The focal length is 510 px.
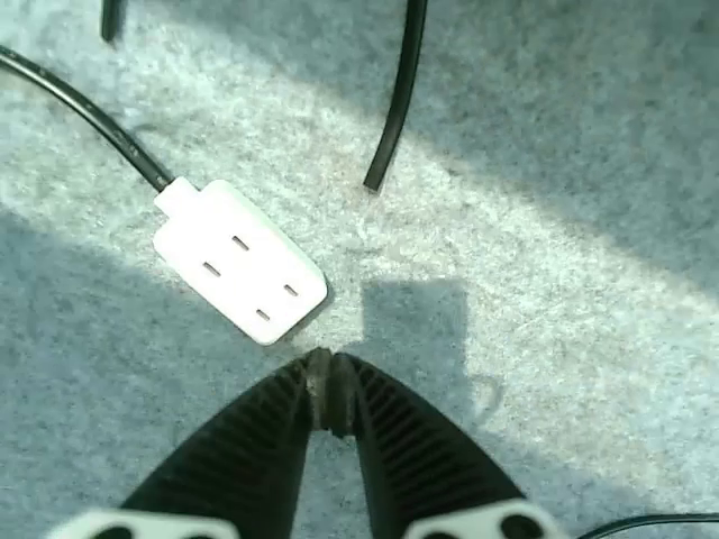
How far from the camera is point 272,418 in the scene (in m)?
0.103

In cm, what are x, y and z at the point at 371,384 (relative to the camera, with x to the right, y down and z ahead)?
(0.0, 2.6, 11.5)

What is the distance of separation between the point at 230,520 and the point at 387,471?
0.027 meters

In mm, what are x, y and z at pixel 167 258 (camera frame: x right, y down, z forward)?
(-71, -4, 177)

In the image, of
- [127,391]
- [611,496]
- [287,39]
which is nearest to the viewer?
[287,39]

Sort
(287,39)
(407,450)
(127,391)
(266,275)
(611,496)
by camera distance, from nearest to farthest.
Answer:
(407,450) < (287,39) < (266,275) < (127,391) < (611,496)

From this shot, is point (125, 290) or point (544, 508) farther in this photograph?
point (544, 508)

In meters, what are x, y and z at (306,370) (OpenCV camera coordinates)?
(-0.016, 0.024, 0.119)

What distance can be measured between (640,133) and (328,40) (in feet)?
0.324

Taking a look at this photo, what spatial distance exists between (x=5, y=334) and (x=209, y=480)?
0.153m

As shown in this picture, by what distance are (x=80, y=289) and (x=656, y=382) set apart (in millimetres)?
218

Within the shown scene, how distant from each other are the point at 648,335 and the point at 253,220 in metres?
0.149

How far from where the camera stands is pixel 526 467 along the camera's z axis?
0.217m

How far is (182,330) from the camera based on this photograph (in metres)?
0.189

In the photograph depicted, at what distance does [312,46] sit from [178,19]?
0.127 ft

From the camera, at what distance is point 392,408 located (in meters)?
0.108

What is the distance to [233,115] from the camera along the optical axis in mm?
156

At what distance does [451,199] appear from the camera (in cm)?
16.7

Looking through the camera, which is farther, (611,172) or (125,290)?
(125,290)

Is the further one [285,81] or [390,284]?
[390,284]

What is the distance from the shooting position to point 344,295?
182 millimetres

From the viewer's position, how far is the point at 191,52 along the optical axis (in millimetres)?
148

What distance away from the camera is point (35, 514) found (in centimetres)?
23.4
